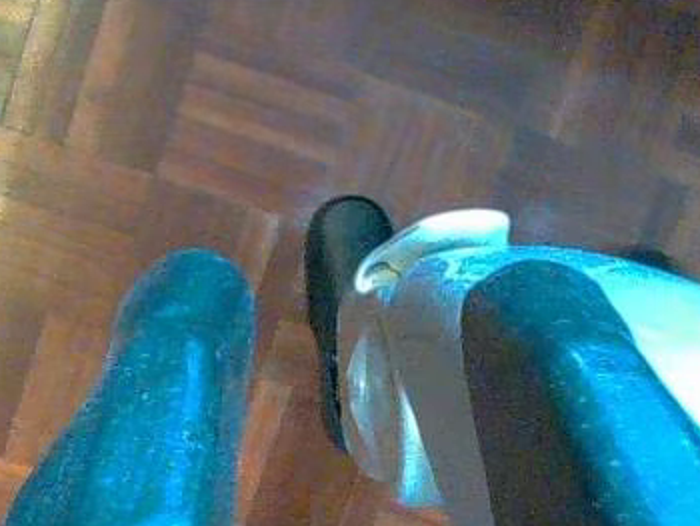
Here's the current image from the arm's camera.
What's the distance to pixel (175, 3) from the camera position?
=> Somewhere near 61.5 centimetres.
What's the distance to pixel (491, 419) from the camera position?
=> Somewhere near 9.6 centimetres.
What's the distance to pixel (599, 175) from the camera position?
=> Somewhere near 65.8 centimetres.
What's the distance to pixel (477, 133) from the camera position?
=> Somewhere near 64.5 centimetres.
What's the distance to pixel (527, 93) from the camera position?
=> Somewhere near 64.5 centimetres.
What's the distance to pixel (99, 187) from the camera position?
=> Somewhere near 62.1 centimetres.
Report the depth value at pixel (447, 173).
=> Close to 64.6 centimetres.
